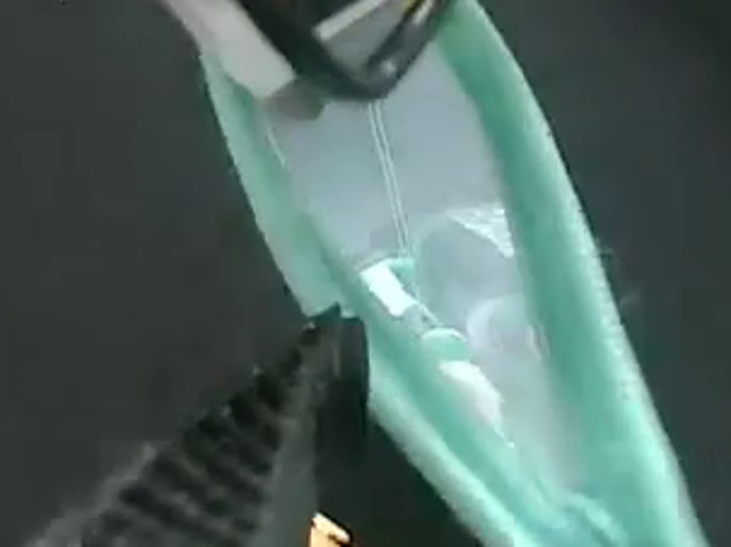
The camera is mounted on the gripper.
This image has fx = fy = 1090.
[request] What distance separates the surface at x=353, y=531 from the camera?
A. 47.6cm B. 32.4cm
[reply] B.
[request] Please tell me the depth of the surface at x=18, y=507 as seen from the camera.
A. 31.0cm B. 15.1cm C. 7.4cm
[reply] A.
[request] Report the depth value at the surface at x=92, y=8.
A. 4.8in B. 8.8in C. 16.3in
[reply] C.
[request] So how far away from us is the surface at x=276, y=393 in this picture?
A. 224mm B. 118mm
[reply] B.
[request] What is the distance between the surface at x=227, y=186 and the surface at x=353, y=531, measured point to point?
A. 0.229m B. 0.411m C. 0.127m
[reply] C.
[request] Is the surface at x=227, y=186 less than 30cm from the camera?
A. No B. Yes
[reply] A.
